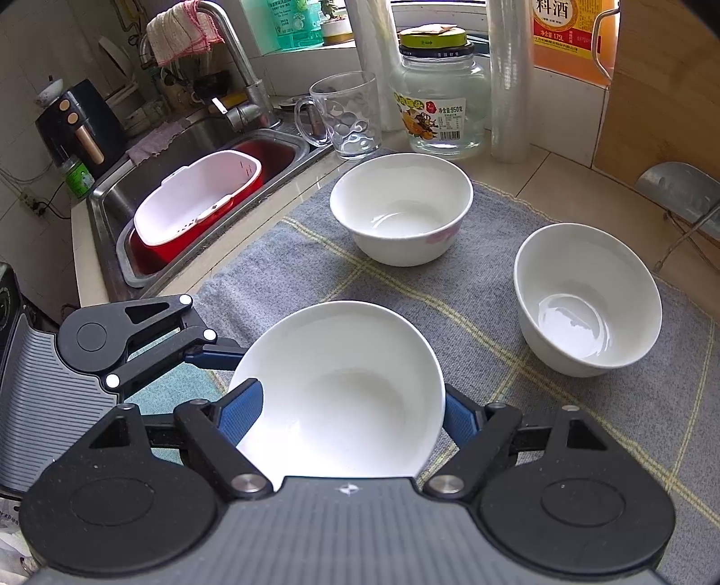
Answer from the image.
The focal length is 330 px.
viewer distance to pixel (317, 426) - 15.6 centimeters
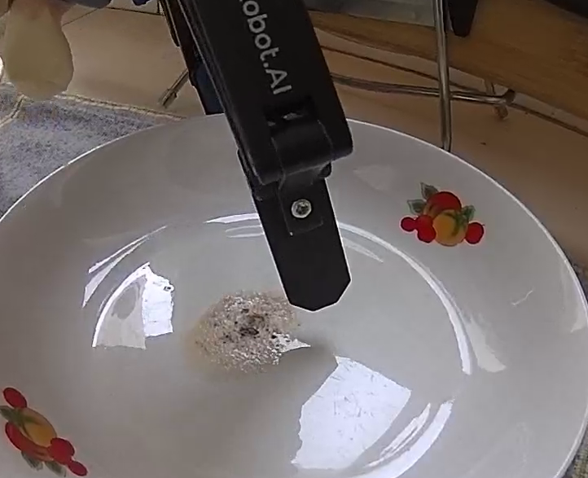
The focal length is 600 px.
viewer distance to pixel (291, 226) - 13.5 centimeters
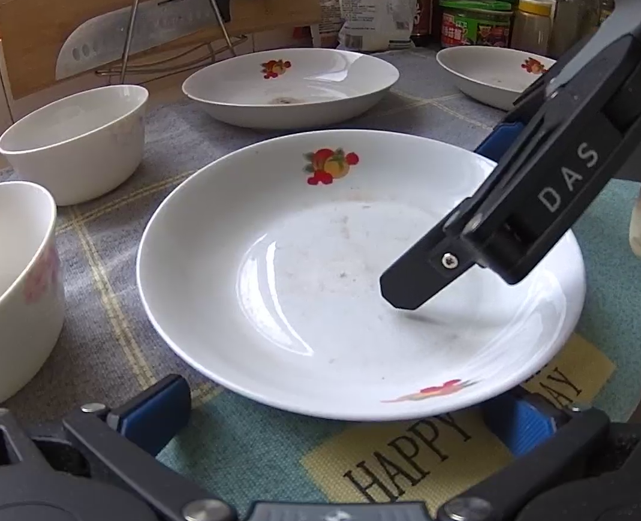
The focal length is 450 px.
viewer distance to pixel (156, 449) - 10.7 centimeters
